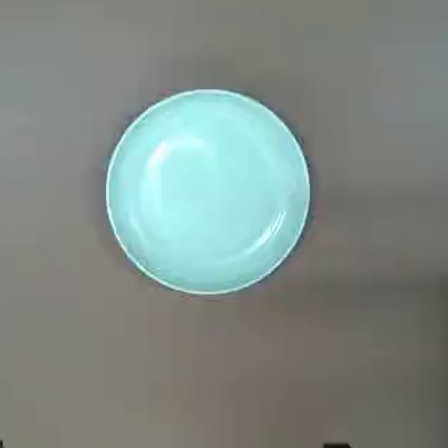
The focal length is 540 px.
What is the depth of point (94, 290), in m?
0.579
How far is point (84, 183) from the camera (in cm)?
55.4
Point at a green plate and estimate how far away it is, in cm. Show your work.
Position in the image: (207, 183)
Endpoints: (106, 191), (309, 191)
Size in pixels = 309 - 106 = 203 px
Actual size ≈ 20.0 cm
Depth = focal length × actual size / size in pixels = 540 × 20.0 / 203 = 53.2 cm
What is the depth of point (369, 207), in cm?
55.8
